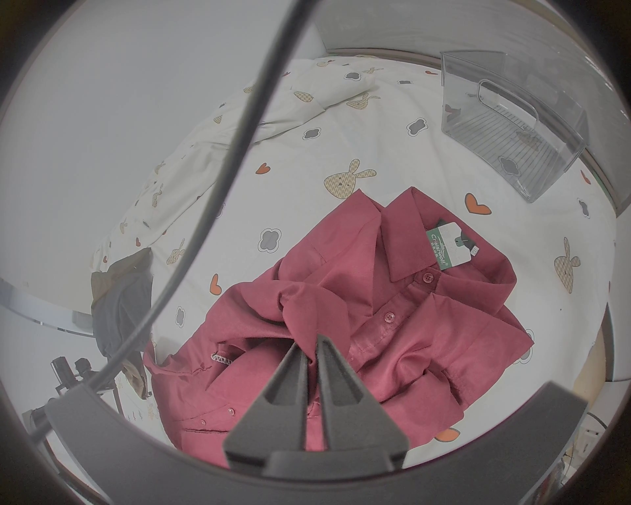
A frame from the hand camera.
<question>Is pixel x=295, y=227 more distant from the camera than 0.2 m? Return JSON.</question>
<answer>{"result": true}</answer>
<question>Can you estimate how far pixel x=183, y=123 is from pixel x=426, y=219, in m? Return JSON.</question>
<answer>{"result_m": 1.057}</answer>
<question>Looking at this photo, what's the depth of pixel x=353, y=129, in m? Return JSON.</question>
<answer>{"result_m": 0.303}</answer>
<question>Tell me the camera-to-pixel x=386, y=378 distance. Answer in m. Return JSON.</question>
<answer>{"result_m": 0.123}</answer>
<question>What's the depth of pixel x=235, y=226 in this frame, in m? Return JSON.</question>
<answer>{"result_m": 0.323}</answer>
